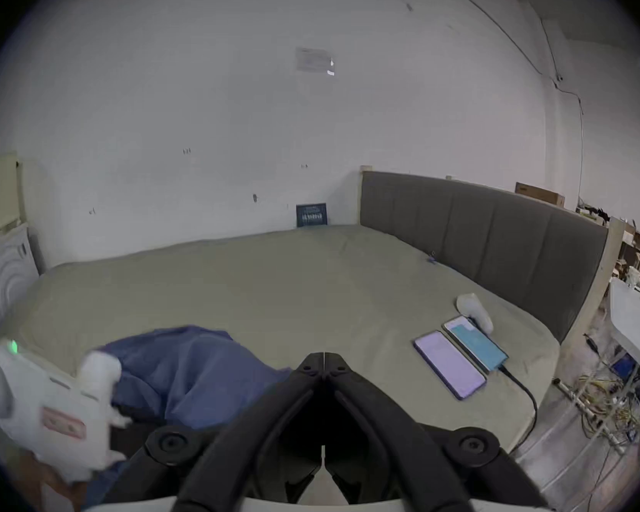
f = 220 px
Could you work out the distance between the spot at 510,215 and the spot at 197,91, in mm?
1363 mm

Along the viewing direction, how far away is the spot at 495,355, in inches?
13 in

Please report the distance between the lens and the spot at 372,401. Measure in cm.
6 cm

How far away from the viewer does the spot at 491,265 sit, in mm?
486 mm

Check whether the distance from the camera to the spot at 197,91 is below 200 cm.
Yes

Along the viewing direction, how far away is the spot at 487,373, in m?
0.29 m

